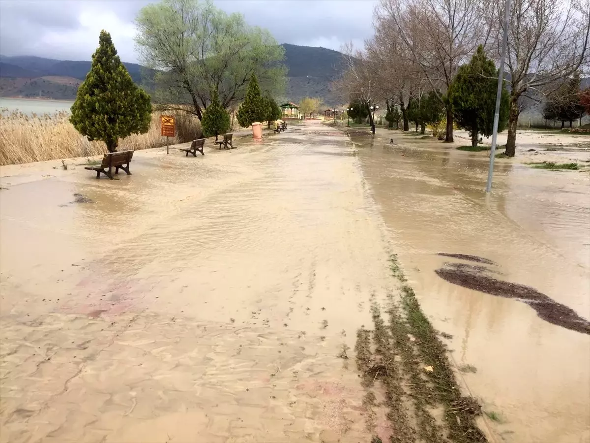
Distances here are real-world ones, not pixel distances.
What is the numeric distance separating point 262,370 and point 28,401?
60.9 inches

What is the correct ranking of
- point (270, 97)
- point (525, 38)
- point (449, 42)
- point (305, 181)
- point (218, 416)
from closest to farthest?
1. point (218, 416)
2. point (305, 181)
3. point (525, 38)
4. point (449, 42)
5. point (270, 97)

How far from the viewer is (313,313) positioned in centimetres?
415

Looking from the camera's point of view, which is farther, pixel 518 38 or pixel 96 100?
pixel 518 38

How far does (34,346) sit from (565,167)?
17.2 metres

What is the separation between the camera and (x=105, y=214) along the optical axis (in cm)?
783

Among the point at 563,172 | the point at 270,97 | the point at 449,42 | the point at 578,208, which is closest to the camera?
the point at 578,208

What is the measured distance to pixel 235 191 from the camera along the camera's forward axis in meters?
10.5

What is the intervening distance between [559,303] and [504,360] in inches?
61.6

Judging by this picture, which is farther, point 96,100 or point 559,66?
point 559,66

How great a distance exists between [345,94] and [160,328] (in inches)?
2446

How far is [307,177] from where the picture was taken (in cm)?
1263

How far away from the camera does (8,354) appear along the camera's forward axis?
3.37 meters

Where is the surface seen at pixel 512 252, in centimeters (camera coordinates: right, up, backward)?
(307, -44, -612)

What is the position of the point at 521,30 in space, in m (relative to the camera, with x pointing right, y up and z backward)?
(9.23, 7.79, -17.67)

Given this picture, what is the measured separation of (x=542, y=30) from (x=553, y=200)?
1090cm

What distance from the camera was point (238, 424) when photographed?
2650 millimetres

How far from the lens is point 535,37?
17344 mm

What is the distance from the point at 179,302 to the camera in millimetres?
4344

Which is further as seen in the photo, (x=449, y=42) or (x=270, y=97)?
(x=270, y=97)

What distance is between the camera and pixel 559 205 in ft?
31.0

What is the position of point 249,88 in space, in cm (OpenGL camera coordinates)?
(-321, 935, -3059)

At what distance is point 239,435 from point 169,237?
14.5 ft
